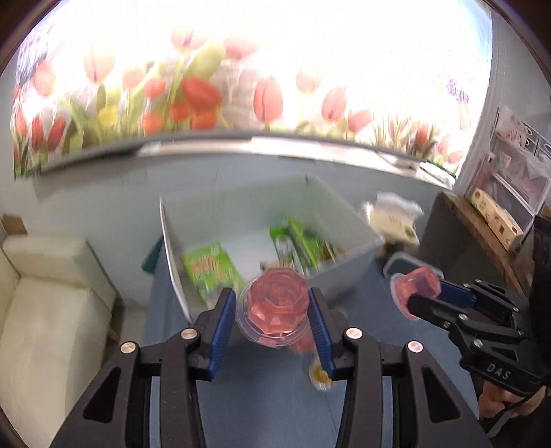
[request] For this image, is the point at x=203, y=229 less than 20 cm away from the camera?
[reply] no
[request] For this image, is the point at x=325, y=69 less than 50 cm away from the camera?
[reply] yes
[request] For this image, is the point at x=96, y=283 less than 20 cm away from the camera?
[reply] no
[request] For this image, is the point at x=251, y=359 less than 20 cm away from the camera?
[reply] no
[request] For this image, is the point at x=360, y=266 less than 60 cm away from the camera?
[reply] yes
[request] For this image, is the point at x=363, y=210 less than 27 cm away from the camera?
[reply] no
